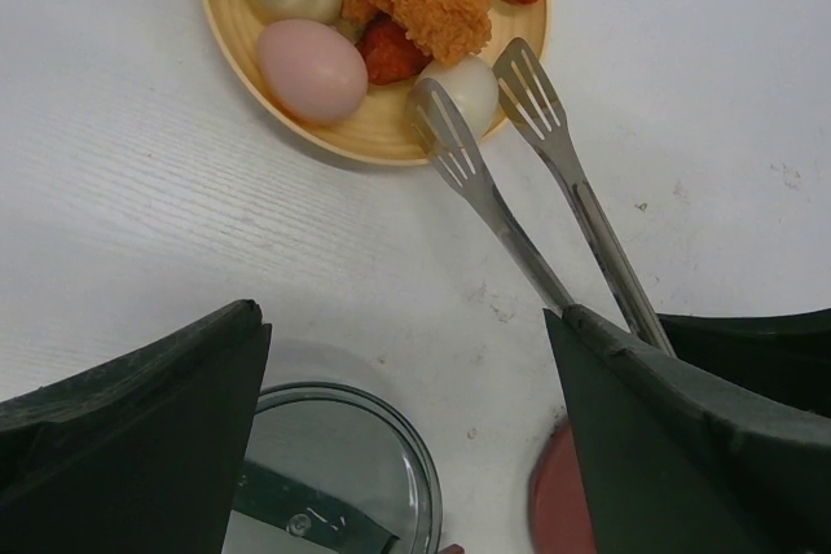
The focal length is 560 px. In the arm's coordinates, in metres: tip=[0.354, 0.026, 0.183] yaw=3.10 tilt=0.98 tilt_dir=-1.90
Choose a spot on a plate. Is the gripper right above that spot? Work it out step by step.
Plate: pixel (369, 139)
Going straight down, the gripper lands at: (302, 290)
Offset right in the image ≈ 0.034 m
Offset up in the image ≈ 0.086 m
Image right, in the arm's axes = (cos(yaw), sin(yaw)) = (cos(3.10), sin(3.10)) = (-0.999, 0.042)
Image up, in the arm's axes = (-sin(yaw), cos(yaw)) = (-0.042, -0.999)
Move = offset right × image right + offset up × image up = 0.034 × (-0.999, 0.042) + 0.086 × (-0.042, -0.999) = (-0.038, -0.084) m
Goal = tip + move = (0.354, 0.026) + (-0.038, -0.084) = (0.316, -0.058) m
Length of the move = √((-0.038)² + (-0.084)²) = 0.092 m
Lined up (within 0.02 m)? 0.092 ≥ 0.02, so no
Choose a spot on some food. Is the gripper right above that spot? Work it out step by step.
Food: pixel (312, 62)
Going straight down, the gripper lands at: (302, 290)
Offset right in the image ≈ -0.005 m
Offset up in the image ≈ 0.112 m
Image right, in the arm's axes = (cos(yaw), sin(yaw)) = (cos(3.10), sin(3.10)) = (-0.999, 0.042)
Image up, in the arm's axes = (-sin(yaw), cos(yaw)) = (-0.042, -0.999)
Move = offset right × image right + offset up × image up = -0.005 × (-0.999, 0.042) + 0.112 × (-0.042, -0.999) = (0.000, -0.112) m
Goal = tip + move = (0.354, 0.026) + (0.000, -0.112) = (0.354, -0.086) m
Length of the move = √(0.000² + (-0.112)²) = 0.112 m
Lined up (within 0.02 m)? 0.112 ≥ 0.02, so no
